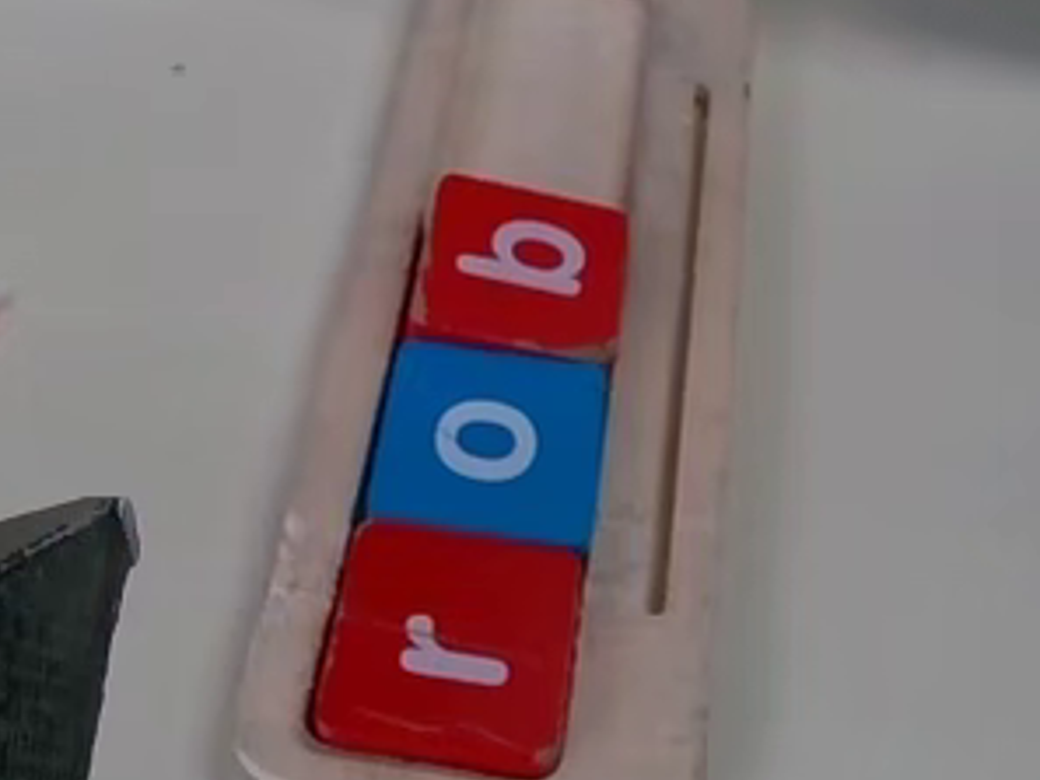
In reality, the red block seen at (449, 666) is 3.1 cm wide.
